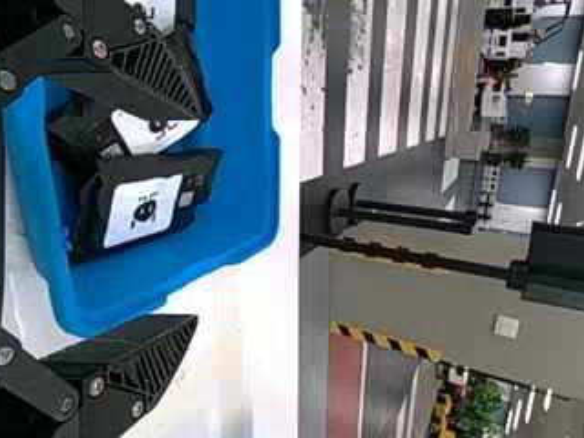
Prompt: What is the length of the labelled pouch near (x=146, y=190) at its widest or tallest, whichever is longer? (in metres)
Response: 0.123 metres

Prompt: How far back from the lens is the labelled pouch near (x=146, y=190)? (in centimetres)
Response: 30.8 centimetres

